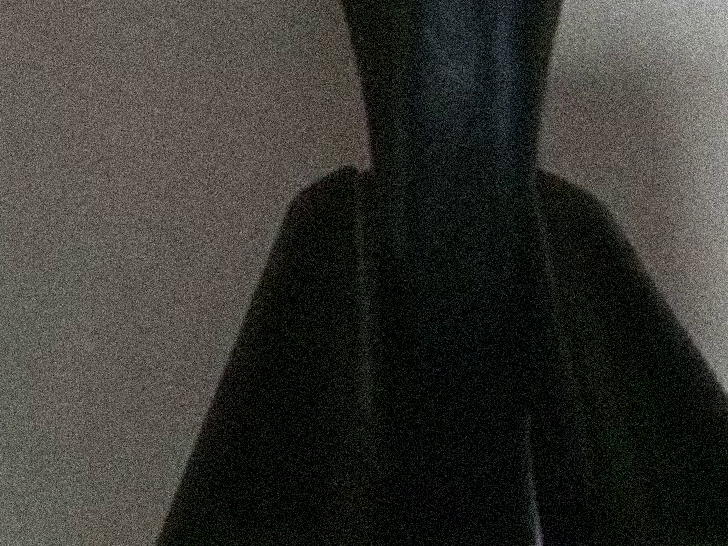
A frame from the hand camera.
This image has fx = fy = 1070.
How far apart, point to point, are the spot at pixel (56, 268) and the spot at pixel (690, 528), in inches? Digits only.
3.8
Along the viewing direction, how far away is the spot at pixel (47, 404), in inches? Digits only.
5.9
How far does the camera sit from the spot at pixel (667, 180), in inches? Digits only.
6.0
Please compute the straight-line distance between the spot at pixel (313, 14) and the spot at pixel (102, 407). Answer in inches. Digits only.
2.5
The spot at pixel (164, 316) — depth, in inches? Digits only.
5.9
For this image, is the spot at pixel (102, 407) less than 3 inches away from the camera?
No
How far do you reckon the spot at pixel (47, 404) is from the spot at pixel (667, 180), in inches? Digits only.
3.7
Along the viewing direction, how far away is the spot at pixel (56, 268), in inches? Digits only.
5.9
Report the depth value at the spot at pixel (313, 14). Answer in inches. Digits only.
5.8
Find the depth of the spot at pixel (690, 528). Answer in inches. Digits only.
3.4
